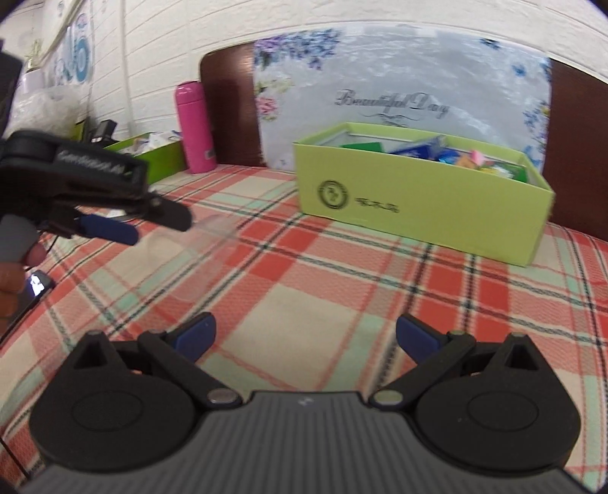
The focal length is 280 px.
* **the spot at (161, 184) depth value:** 50.1 cm.
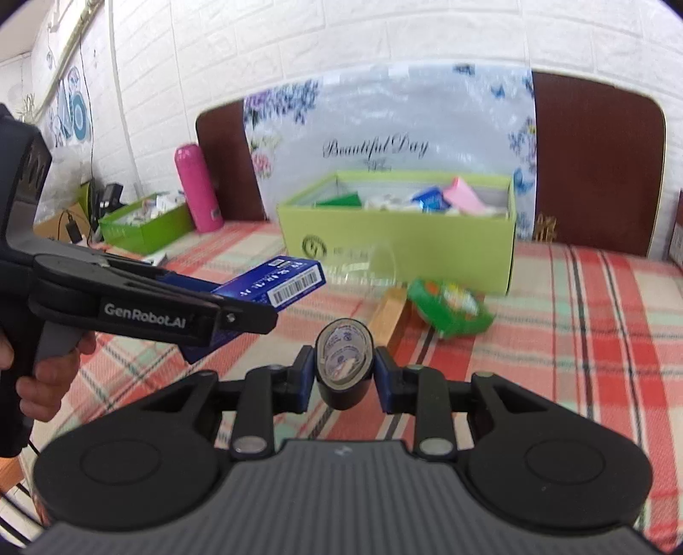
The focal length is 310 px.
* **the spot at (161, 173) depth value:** 75.3 cm.
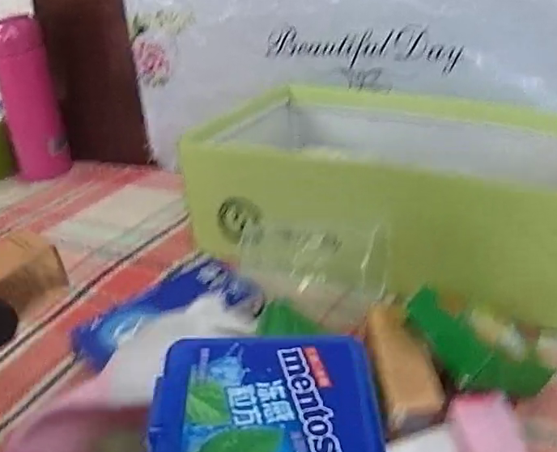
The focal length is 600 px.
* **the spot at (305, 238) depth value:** 39.0 cm.
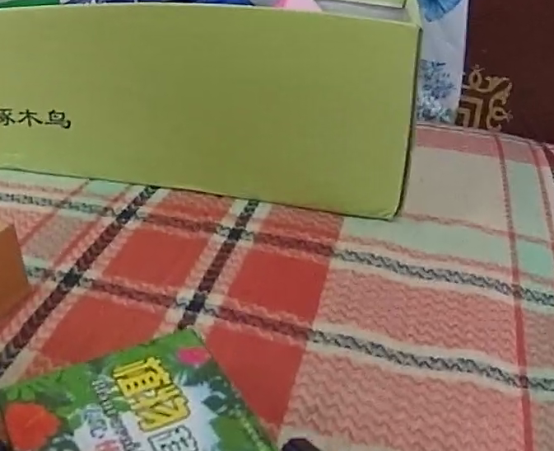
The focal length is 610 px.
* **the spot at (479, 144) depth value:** 35.7 cm.
